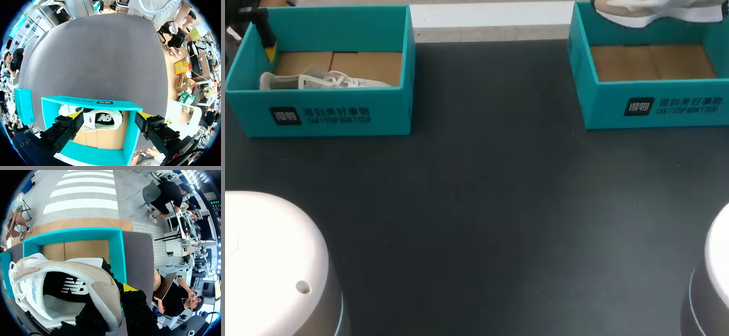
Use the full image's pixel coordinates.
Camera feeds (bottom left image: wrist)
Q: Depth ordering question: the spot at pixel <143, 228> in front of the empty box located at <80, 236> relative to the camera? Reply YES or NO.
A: NO
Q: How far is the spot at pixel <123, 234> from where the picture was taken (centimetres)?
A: 39.3 centimetres
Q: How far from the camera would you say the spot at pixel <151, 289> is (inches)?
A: 17.6 inches
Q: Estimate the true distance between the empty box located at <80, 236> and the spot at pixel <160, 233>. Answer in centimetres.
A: 201.0 centimetres
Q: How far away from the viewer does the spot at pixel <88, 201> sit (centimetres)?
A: 107.7 centimetres
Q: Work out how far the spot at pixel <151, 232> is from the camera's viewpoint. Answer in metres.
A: 1.496 metres
